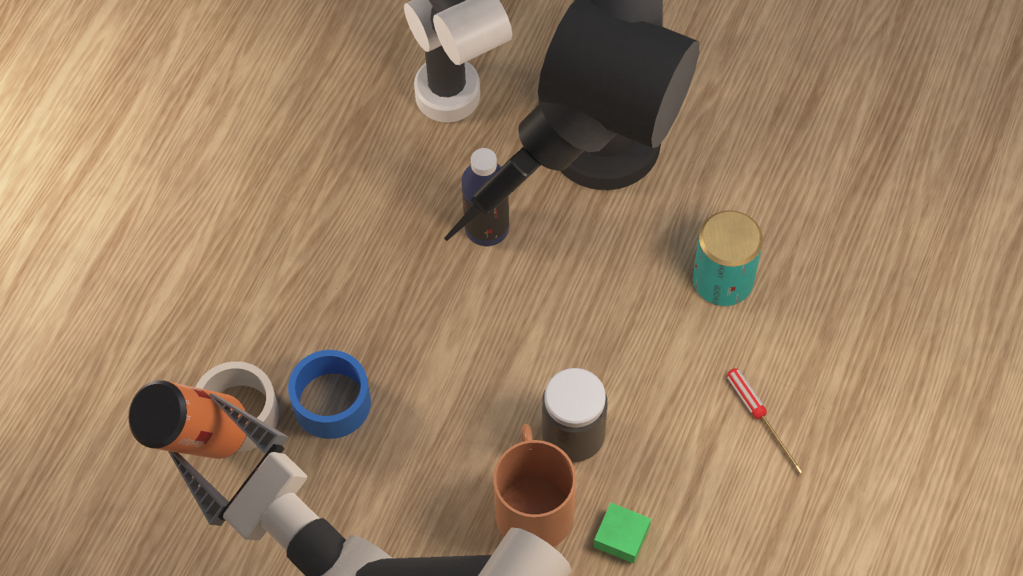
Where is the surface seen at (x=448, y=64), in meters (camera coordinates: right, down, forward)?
(-0.077, -0.273, 2.316)

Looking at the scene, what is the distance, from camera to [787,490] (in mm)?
2168

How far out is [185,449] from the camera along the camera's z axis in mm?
1847

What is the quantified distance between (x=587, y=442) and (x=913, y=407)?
1.293 feet

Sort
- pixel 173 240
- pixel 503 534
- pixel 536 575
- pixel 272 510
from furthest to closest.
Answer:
1. pixel 173 240
2. pixel 503 534
3. pixel 272 510
4. pixel 536 575

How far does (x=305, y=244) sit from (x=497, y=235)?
0.776 ft

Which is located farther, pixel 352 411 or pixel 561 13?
pixel 561 13

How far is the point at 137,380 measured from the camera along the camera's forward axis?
2.242m

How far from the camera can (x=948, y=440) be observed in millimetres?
2194

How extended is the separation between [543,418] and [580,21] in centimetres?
56.3

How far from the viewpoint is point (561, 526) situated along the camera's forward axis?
6.885 feet

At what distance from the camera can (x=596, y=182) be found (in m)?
2.336

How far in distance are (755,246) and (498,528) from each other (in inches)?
17.25

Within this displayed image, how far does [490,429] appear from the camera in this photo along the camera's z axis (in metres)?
2.208

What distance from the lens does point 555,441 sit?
2145mm

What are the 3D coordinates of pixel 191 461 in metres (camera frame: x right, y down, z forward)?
(-0.370, 0.200, 2.194)

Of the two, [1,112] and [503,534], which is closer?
[503,534]
